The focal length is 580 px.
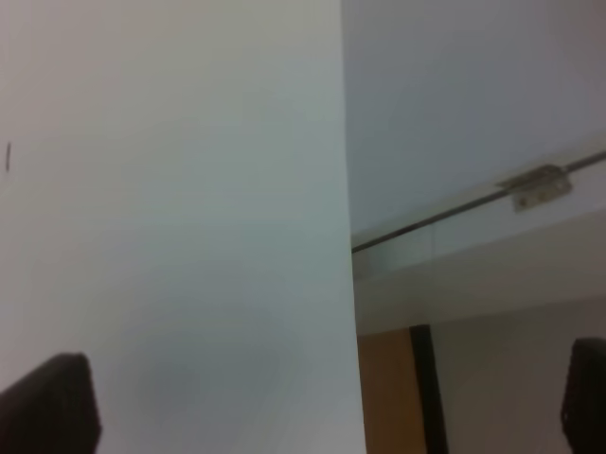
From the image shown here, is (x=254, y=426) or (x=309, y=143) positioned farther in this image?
(x=309, y=143)

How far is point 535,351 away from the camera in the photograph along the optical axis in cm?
101.3

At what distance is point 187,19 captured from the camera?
49.0 cm

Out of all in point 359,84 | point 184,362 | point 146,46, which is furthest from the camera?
point 359,84

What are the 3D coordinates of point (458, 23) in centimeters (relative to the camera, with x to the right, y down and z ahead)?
(15.4, -20.5, 58.3)

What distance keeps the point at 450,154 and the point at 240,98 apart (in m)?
0.205

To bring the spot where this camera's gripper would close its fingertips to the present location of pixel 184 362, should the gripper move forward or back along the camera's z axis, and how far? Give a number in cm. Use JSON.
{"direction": "forward", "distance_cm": 29.8}

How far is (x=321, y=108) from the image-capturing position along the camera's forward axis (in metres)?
0.540

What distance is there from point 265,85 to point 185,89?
76 mm

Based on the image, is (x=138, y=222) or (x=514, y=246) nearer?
(x=138, y=222)

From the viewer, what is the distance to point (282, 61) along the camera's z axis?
1.740 ft

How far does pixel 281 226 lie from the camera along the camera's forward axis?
487 millimetres

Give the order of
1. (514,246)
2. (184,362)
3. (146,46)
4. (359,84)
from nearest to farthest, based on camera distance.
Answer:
(184,362) → (146,46) → (514,246) → (359,84)

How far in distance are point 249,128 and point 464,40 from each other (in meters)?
0.241

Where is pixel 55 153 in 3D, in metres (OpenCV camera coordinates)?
(-0.176, -0.052, 0.410)

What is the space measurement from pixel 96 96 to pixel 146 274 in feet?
0.458

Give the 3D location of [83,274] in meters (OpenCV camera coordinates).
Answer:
(-0.152, 0.032, 0.399)

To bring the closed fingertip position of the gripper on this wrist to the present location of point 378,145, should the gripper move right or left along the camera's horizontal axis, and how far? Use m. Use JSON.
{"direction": "right", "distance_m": 0.070}

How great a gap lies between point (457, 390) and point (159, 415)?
897mm

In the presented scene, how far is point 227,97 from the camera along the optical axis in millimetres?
492

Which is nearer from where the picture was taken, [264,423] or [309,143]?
[264,423]

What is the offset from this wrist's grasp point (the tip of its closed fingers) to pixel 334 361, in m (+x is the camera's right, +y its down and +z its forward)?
(0.022, 0.081, 0.358)

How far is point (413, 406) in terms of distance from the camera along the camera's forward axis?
131.5 centimetres

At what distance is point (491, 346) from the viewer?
3.617ft

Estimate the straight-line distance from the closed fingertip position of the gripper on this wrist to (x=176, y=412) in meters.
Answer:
0.316

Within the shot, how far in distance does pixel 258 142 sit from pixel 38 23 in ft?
0.613

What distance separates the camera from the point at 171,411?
40.5cm
